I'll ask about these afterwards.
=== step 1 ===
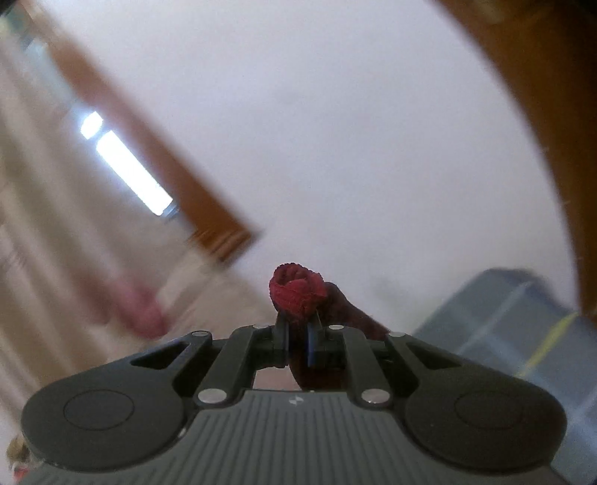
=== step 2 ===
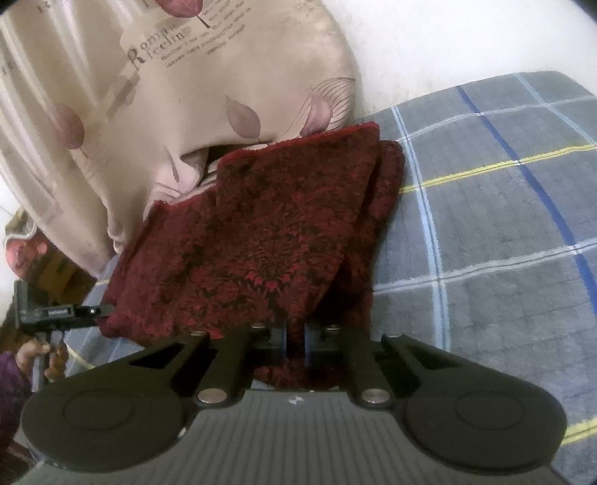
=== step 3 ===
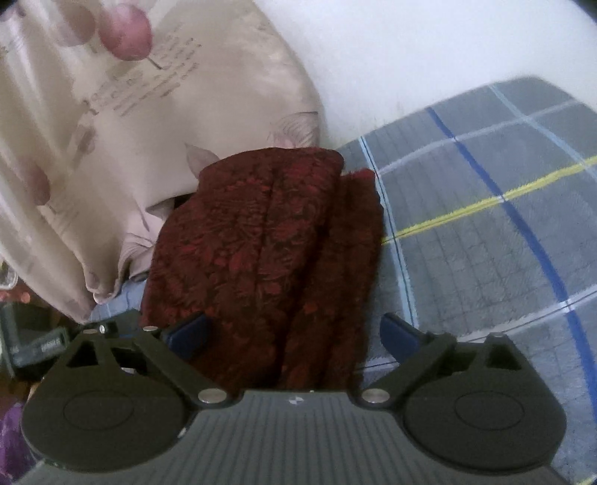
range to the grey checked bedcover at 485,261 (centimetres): 16
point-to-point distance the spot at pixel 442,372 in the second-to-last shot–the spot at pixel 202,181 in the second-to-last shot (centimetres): 56
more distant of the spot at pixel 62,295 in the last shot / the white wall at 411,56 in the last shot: spot at pixel 62,295 in the last shot
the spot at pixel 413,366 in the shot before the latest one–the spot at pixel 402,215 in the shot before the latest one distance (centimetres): 18
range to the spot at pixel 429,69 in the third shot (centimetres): 26
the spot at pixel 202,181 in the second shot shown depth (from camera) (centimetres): 54
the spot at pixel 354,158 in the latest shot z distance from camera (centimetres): 34
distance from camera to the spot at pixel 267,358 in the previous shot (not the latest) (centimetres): 9
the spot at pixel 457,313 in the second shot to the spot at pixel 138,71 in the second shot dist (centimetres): 52
